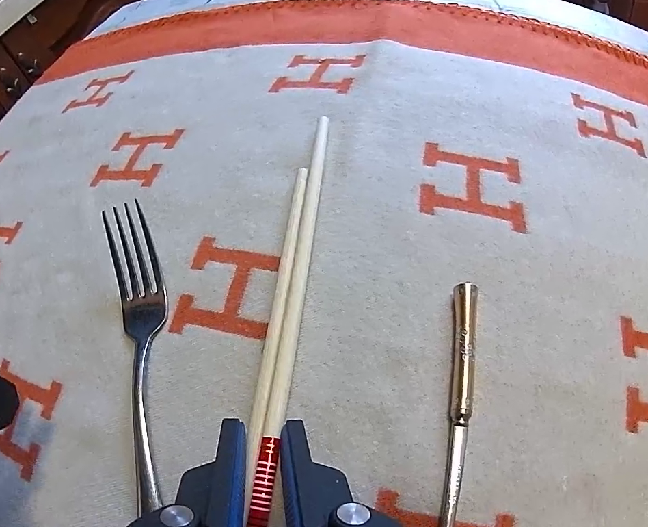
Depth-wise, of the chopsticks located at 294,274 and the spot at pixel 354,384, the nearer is the spot at pixel 354,384.
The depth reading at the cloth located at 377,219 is 6.6in.
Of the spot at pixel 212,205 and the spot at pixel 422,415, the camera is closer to the spot at pixel 422,415.
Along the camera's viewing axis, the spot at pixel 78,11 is 17.4in out.
